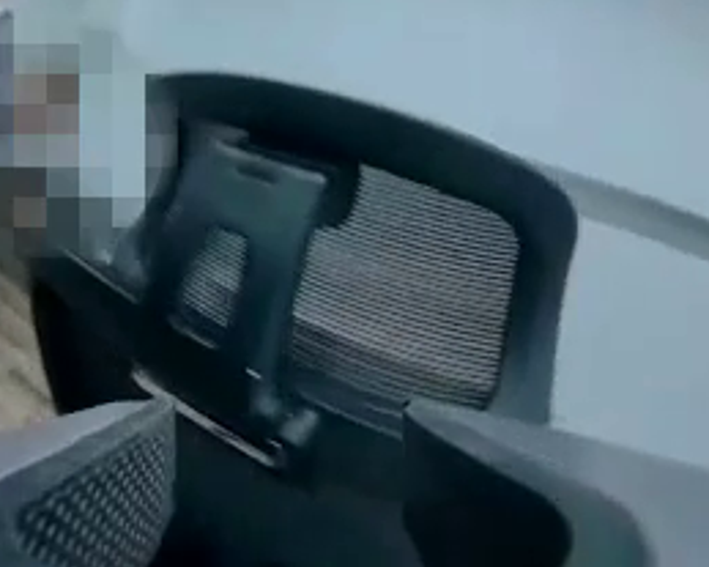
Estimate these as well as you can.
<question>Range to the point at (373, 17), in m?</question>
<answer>It's 1.62 m away.</answer>
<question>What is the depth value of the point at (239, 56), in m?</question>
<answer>Roughly 1.76 m.</answer>
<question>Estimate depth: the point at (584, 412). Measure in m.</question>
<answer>Depth: 1.83 m.</answer>
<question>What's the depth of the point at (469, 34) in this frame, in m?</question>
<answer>I'd say 1.56 m.</answer>
